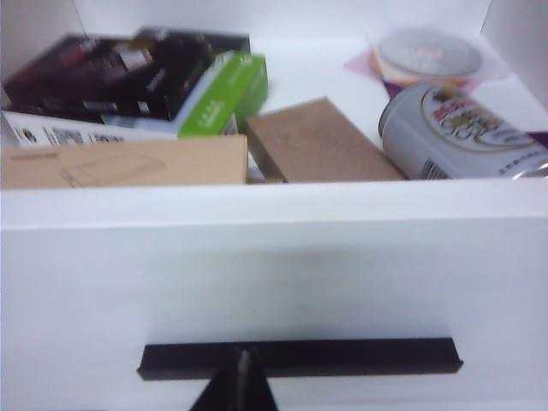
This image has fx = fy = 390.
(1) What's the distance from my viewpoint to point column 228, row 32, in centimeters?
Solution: ~49.8 cm
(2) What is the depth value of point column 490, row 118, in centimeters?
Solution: ~23.7 cm
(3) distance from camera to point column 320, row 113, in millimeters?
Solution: ~337 mm
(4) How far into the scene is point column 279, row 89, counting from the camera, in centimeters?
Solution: ~43.1 cm
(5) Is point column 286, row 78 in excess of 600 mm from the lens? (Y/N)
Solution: N
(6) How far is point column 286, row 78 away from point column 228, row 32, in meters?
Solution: ~0.116 m
